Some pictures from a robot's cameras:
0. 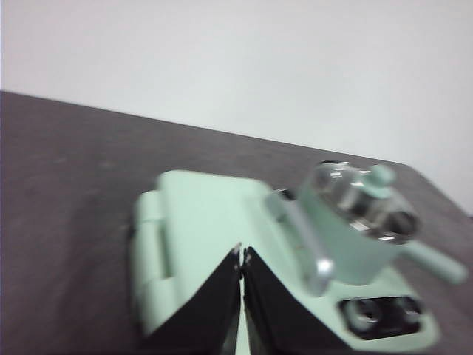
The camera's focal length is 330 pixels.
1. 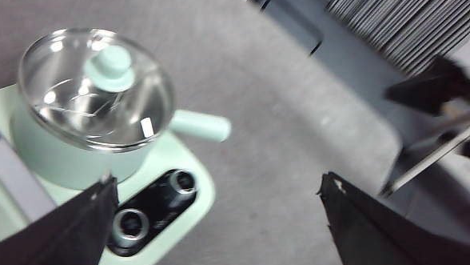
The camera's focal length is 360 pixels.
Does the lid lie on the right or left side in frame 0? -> Right.
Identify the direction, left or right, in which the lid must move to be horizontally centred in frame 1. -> Right.
